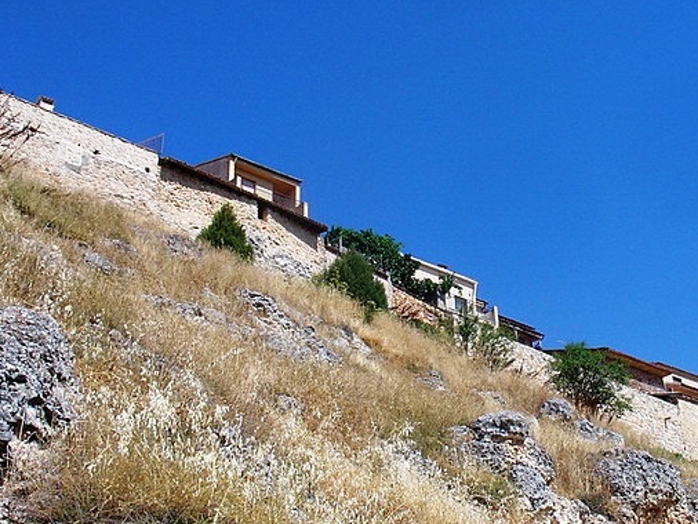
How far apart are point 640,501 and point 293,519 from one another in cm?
561

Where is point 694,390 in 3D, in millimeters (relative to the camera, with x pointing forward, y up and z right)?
(37861, -6089, 16344)

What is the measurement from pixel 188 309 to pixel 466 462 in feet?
12.9

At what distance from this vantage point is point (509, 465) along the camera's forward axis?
8.13 metres

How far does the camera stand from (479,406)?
10.5 m

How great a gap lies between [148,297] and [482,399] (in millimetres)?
4833

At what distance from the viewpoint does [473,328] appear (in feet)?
62.1

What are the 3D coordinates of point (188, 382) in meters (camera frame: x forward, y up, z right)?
(6.26, -0.90, -1.19)

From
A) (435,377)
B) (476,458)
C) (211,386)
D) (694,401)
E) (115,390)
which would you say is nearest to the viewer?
(115,390)

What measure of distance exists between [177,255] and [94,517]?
1070 centimetres

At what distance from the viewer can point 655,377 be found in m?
41.7

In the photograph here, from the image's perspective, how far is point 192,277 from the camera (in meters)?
12.8

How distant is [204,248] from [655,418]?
17334 mm

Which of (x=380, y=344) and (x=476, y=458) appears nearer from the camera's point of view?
(x=476, y=458)

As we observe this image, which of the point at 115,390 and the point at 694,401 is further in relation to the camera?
the point at 694,401

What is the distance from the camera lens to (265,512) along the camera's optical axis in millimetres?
4363

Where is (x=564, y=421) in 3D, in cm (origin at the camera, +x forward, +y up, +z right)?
(1246, -245, 332)

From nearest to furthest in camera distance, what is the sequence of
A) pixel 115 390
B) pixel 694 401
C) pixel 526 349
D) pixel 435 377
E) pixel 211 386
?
1. pixel 115 390
2. pixel 211 386
3. pixel 435 377
4. pixel 526 349
5. pixel 694 401

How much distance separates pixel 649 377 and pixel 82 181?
1225 inches

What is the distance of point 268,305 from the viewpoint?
12422 mm

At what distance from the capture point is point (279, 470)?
5.52 meters

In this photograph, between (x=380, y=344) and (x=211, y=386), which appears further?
(x=380, y=344)

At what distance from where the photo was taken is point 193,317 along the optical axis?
9763 millimetres
